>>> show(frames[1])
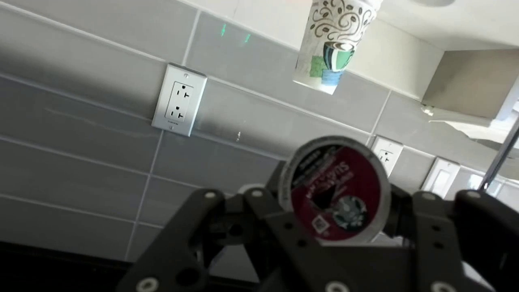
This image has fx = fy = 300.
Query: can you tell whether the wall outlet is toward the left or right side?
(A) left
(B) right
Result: A
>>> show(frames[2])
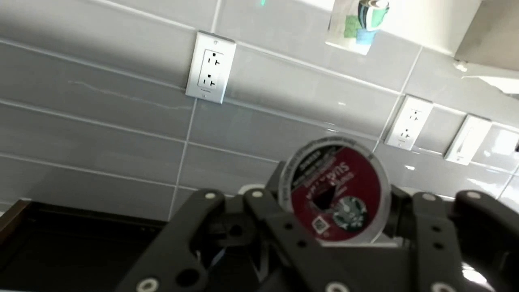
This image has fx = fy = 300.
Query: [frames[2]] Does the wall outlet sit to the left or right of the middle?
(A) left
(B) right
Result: B
